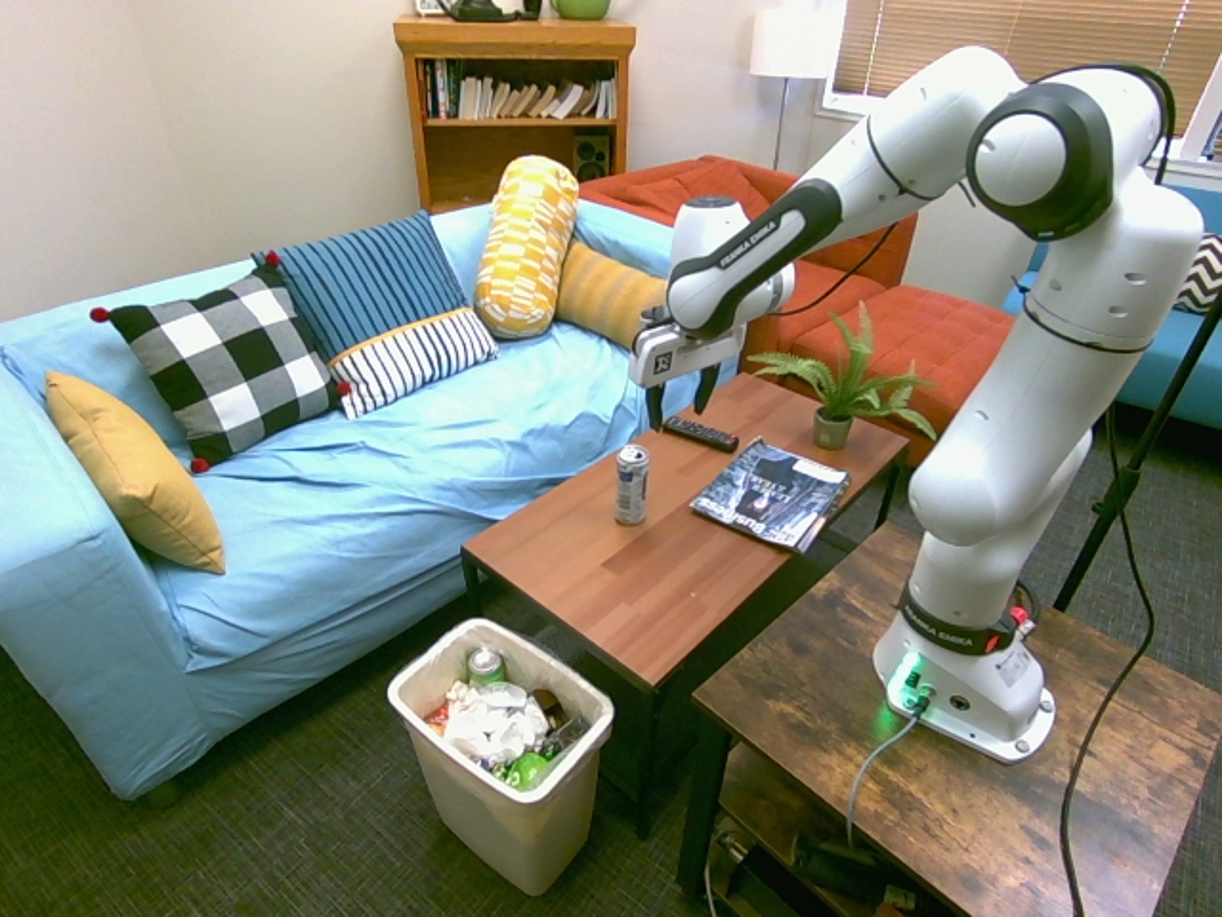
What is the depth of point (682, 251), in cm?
99.9
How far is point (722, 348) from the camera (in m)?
1.145
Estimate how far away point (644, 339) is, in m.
1.054
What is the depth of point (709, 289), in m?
0.887
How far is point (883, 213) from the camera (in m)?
0.774
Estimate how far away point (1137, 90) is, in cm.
61.8
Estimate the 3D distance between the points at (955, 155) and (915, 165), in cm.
3.5
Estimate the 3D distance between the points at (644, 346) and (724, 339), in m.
0.150
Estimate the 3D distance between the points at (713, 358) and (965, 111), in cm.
52.1
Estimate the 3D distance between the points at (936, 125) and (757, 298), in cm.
29.1
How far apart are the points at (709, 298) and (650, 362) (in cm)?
19.1
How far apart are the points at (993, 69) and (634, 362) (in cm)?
54.7
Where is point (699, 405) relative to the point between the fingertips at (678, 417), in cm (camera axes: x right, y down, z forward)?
3.4, -1.9, 1.1
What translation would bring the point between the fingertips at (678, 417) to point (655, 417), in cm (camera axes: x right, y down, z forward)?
-3.9, 0.2, -4.0
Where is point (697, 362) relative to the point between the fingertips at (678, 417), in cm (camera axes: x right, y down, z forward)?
2.2, -7.8, -7.6
